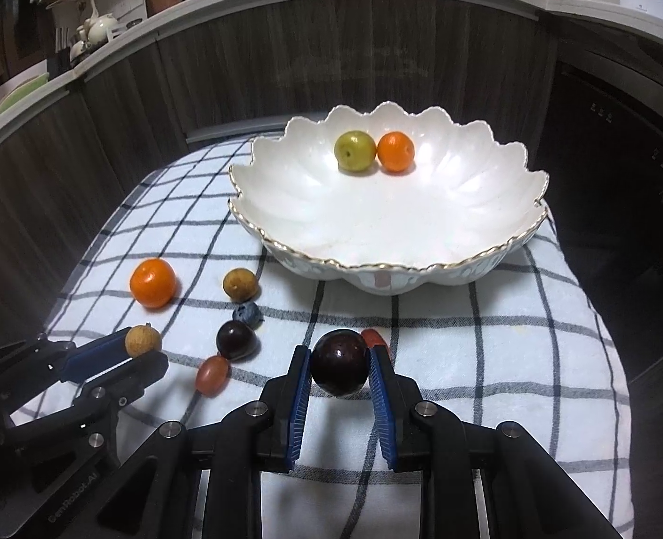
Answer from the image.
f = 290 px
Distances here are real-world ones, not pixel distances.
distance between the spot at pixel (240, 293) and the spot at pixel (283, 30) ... 62.1 cm
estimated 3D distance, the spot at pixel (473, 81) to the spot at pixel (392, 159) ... 47.3 cm
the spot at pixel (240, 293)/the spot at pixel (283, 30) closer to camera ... the spot at pixel (240, 293)
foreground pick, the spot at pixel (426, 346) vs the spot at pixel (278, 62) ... the spot at pixel (426, 346)
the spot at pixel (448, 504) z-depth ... 4.0 cm
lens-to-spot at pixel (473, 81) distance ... 51.8 cm
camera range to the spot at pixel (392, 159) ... 29.8 cm
